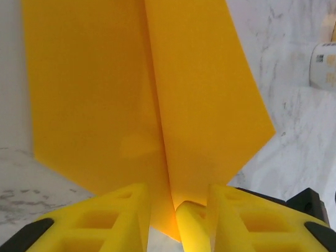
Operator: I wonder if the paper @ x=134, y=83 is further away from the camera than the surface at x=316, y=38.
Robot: no
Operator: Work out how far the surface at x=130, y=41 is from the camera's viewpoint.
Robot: I'd say 11 cm.
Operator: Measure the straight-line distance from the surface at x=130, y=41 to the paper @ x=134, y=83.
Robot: Straight line: 2 cm.
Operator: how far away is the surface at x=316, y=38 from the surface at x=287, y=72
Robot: It's about 10 cm.
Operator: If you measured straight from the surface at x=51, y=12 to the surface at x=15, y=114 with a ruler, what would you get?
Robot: I get 4 cm.
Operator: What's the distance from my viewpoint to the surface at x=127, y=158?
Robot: Around 12 cm.
